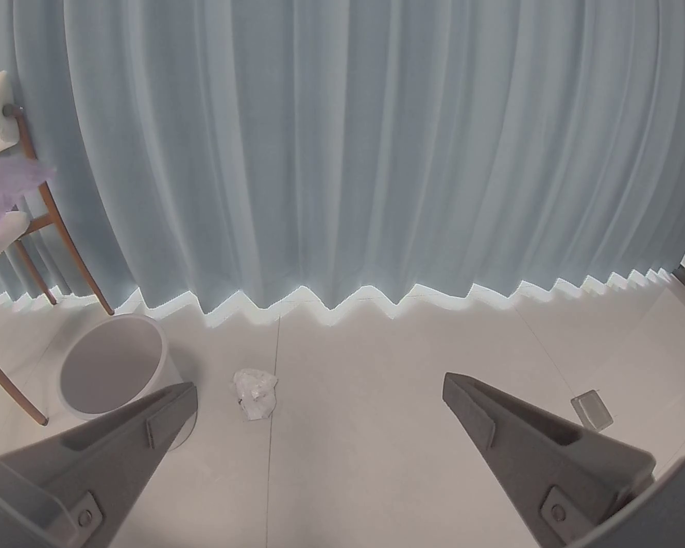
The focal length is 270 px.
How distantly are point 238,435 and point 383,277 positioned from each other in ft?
1.780

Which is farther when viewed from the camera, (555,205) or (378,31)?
(555,205)

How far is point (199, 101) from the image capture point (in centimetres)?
47.1

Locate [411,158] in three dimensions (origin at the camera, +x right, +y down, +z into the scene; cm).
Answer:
(15.6, -25.3, 55.3)

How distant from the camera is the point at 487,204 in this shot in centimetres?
62.6

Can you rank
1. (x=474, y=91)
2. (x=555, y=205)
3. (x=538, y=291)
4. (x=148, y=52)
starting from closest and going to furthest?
(x=148, y=52) < (x=474, y=91) < (x=555, y=205) < (x=538, y=291)

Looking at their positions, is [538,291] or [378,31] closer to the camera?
[378,31]

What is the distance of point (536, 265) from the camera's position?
774mm

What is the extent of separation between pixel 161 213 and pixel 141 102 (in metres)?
0.298

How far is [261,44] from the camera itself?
38.8 cm

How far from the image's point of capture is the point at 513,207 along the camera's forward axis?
0.641 metres

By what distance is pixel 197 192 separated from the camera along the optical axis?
0.569 metres

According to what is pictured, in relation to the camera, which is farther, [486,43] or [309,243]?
[309,243]

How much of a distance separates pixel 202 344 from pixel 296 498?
0.462 m

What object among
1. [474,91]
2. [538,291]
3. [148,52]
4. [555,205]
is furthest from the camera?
[538,291]

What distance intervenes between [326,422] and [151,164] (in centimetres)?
72.7

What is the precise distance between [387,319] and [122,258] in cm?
84.4

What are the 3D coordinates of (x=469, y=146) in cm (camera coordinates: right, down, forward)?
(29.2, -28.3, 53.7)

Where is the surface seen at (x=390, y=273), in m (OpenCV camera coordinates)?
(0.134, -0.001, 0.749)

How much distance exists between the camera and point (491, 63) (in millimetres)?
414

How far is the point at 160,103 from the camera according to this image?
0.403m

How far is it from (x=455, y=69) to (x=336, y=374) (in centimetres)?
71.5

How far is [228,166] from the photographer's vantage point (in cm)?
52.1
